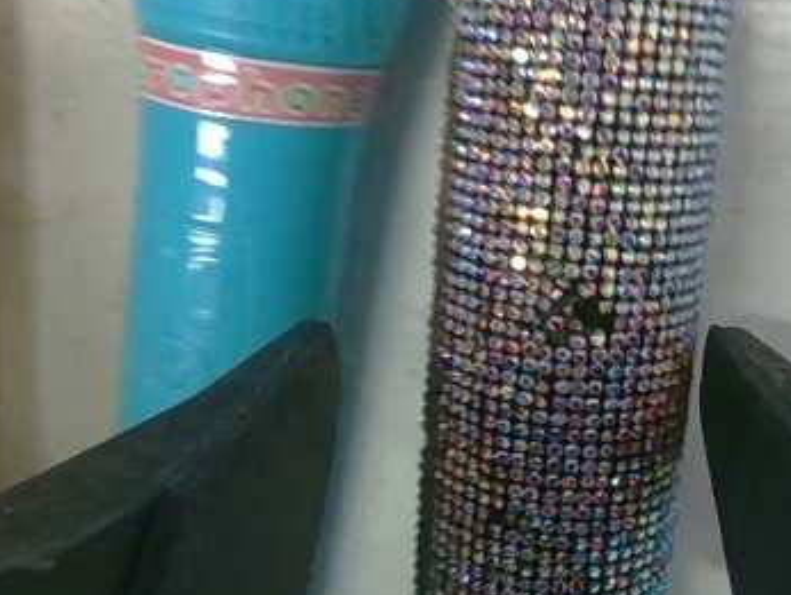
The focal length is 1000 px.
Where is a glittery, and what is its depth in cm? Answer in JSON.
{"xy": [574, 209], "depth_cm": 12.4}
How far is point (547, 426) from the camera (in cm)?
12.8
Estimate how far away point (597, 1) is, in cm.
12.0
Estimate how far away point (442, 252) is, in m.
0.134
